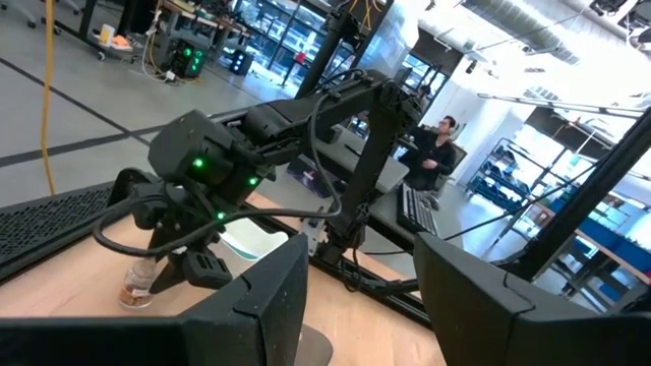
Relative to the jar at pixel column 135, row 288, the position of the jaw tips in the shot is higher.
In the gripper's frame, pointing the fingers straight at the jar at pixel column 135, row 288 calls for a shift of 251 mm left and 203 mm down.
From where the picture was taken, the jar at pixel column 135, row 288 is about 407 mm away.
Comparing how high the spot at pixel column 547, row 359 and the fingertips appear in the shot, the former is lower.
